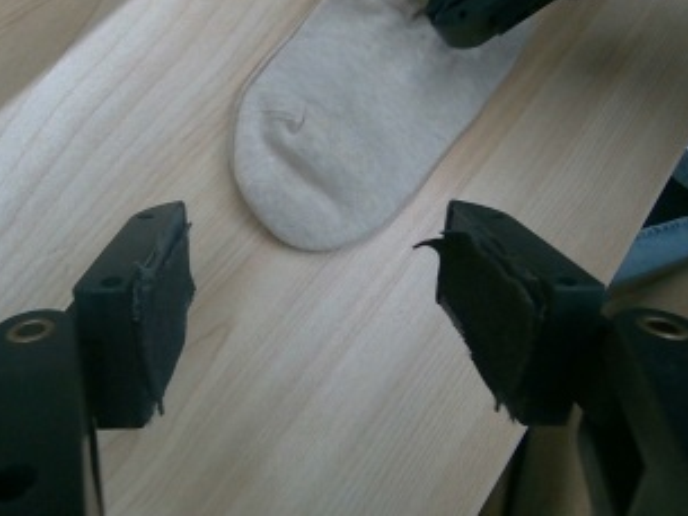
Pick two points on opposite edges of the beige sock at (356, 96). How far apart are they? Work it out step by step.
Actual size ≈ 8.3 cm
Opposite edges: (288, 42), (438, 161)
Size in pixels = √((438 - 288)² + (161 - 42)²) = 191 px
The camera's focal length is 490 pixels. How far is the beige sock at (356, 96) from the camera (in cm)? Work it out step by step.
Distance = focal length · actual size / size in pixels = 490 · 8.3 / 191 = 21.3 cm
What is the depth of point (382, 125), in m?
0.213
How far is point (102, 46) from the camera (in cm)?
19.0
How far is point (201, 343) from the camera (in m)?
0.180
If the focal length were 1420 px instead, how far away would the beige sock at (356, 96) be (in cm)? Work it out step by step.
Distance = focal length · actual size / size in pixels = 1420 · 8.3 / 191 = 61.7 cm
